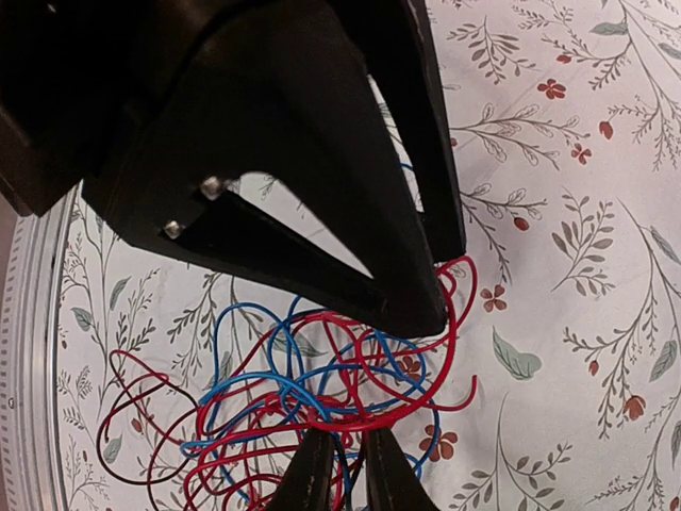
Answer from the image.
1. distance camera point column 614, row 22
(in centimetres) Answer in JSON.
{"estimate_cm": 17.2}
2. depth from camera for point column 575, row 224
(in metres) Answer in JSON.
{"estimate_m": 0.149}
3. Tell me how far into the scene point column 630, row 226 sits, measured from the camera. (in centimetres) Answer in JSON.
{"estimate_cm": 13.9}
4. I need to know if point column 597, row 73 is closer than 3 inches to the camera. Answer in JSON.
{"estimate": false}
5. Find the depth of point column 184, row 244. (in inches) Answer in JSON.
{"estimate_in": 2.9}
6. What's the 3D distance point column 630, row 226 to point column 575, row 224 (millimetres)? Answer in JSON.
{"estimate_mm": 32}
